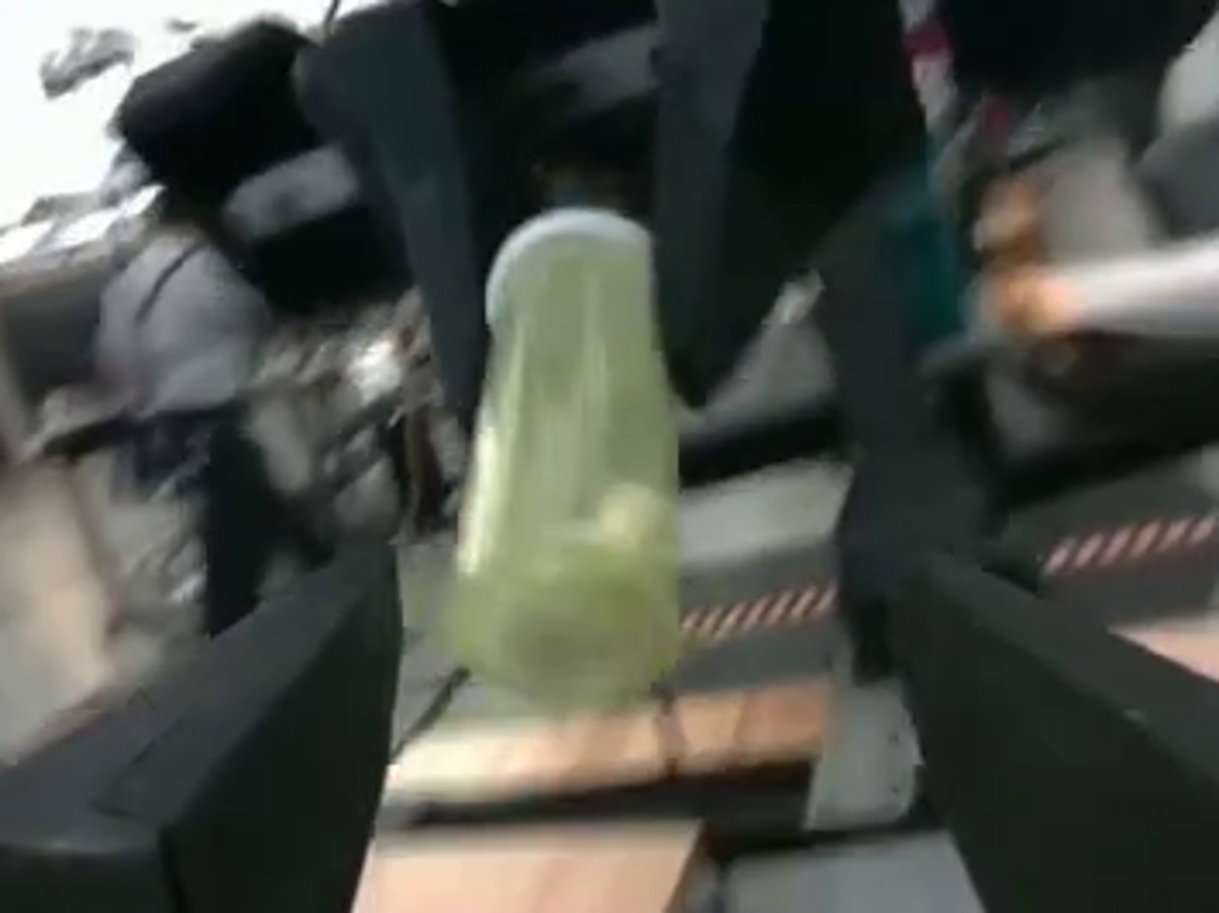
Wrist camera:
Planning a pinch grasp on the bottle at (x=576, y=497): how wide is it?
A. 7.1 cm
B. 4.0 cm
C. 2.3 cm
C.

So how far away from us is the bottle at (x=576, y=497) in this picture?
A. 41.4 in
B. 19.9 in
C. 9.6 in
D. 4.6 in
D.

